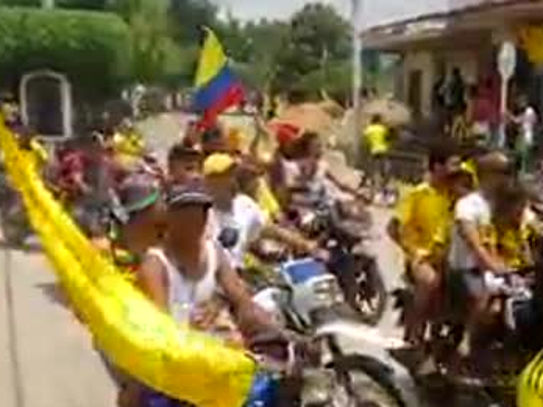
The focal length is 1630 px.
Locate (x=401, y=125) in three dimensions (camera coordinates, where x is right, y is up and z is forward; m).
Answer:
(2.93, 1.76, 36.87)

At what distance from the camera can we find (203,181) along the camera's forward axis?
887 centimetres

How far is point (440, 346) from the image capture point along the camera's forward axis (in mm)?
8916

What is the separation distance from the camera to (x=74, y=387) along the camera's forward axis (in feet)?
32.9

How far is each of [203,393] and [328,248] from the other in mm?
6843

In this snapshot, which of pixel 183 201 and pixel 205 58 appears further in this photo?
pixel 205 58

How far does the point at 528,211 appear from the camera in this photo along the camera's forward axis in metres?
9.47

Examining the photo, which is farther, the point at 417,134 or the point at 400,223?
the point at 417,134

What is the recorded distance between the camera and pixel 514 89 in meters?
29.8

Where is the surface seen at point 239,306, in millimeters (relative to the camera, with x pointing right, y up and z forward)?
(-119, -384, 6061)

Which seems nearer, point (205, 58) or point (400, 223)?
point (400, 223)

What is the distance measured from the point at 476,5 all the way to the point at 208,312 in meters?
22.2

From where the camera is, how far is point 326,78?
5890 centimetres

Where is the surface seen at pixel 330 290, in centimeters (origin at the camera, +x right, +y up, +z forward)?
(29, -43, 798)

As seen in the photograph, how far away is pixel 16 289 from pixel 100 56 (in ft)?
48.5

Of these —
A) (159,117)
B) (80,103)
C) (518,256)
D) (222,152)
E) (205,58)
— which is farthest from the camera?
(159,117)

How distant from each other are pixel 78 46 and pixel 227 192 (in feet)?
65.6

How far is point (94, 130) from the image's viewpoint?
63.8 feet

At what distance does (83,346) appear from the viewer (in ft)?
38.0

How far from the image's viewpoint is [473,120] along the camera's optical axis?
29044 millimetres

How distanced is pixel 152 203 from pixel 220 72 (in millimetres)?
8779

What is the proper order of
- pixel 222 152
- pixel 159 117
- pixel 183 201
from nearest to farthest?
pixel 183 201
pixel 222 152
pixel 159 117

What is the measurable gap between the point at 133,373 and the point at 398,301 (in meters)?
5.03
